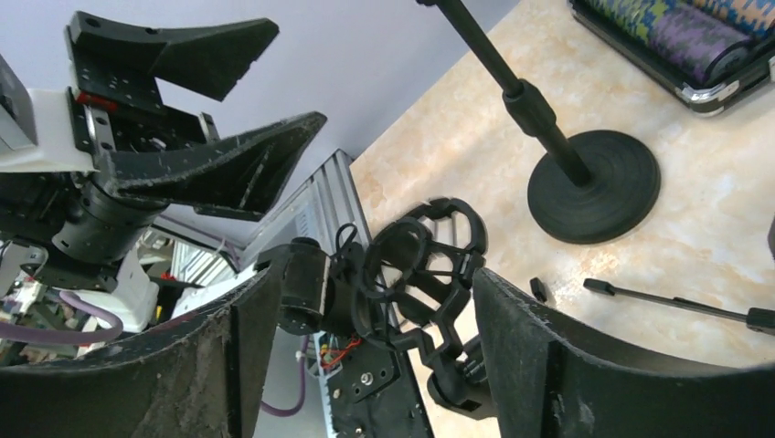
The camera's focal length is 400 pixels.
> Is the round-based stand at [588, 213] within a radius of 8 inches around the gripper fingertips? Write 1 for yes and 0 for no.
0
